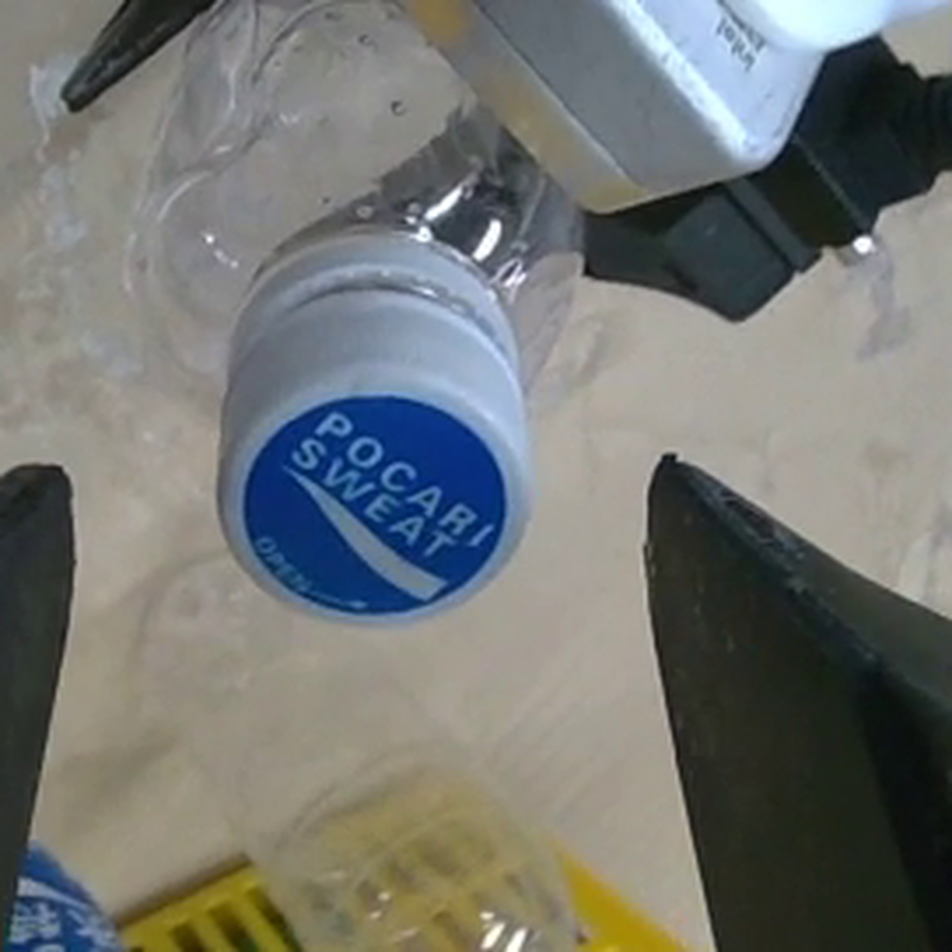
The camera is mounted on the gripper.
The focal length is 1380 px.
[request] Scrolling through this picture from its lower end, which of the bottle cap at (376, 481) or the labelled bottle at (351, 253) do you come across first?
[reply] The bottle cap.
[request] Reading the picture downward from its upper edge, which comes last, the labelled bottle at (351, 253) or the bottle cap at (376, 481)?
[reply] The bottle cap.
